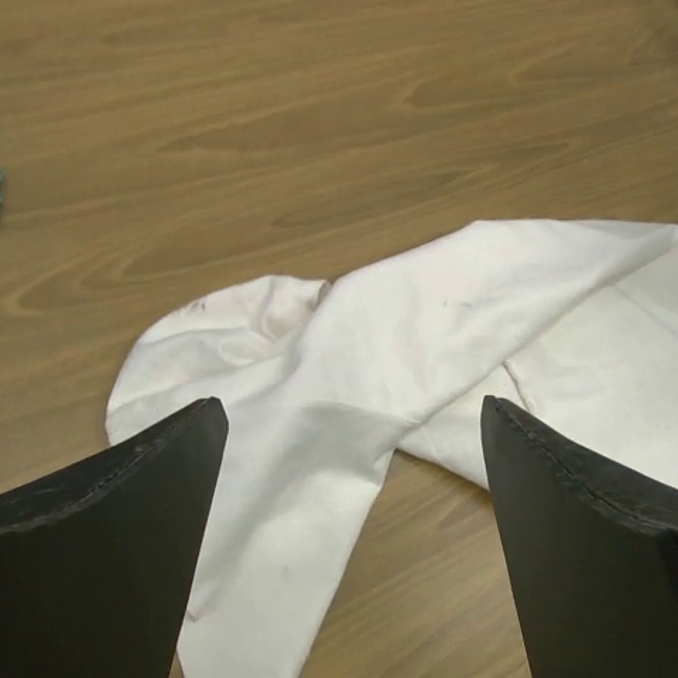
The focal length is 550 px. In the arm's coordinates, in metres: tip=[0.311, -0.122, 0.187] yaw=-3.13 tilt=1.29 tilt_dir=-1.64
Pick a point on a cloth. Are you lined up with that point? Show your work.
Cloth: at (598, 324)
Where the gripper would land, going straight down: (291, 488)
Error right in the picture ≈ 0.201 m
Error up in the picture ≈ 0.114 m
Picture right, in the arm's axes = (cos(yaw), sin(yaw)) = (cos(-3.13), sin(-3.13)) = (-1.000, -0.012)
Picture up, in the arm's axes = (-sin(yaw), cos(yaw)) = (0.012, -1.000)
Move = error right * picture right + error up * picture up = 0.201 * (-1.000, -0.012) + 0.114 * (0.012, -1.000) = (-0.200, -0.116) m
Target = tip + move = (0.311, -0.122) + (-0.200, -0.116) = (0.111, -0.238) m
Distance to move = sqrt((-0.200)^2 + (-0.116)^2) = 0.231 m
Lined up (within 0.02 m)? 0.231 >= 0.02, so no
